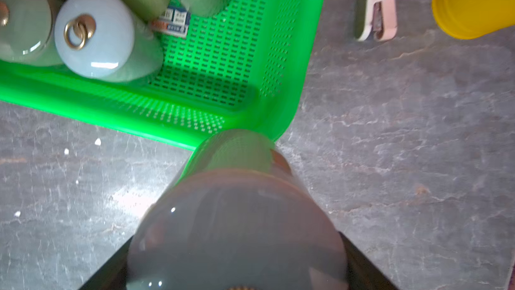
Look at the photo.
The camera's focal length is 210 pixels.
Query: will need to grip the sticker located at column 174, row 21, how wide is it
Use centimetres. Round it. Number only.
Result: 4
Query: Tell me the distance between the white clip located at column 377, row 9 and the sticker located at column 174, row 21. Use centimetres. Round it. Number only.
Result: 26
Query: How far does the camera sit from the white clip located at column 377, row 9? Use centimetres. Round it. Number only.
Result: 26
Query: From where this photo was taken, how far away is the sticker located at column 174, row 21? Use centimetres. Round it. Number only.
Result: 29
